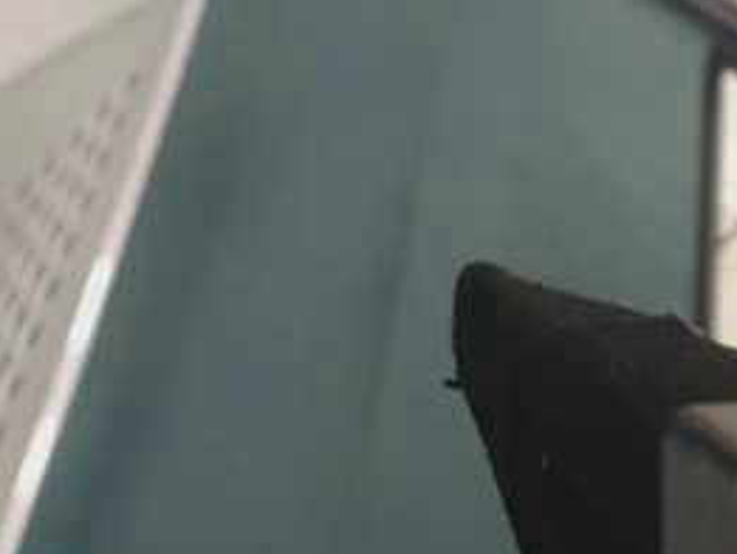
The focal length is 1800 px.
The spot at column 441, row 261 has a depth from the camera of 652 mm.
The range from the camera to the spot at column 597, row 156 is 731 mm.
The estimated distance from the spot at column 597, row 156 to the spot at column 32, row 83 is 277 mm.
